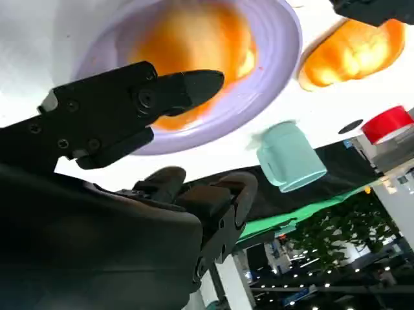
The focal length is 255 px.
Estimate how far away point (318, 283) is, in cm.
457.3
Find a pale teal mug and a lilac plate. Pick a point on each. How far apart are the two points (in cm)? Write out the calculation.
Pale teal mug: pixel (291, 159), depth ≈ 38.2 cm
Lilac plate: pixel (271, 58), depth ≈ 23.6 cm
Gap across the image ≈ 11.6 cm
Depth gap = 38.2 - 23.6 = 14.6 cm
Total distance = √(gap across the image² + depth gap²) = √(11.6² + 14.6²) = 18.6 cm
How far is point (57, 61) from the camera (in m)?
0.168
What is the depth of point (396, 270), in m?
4.212
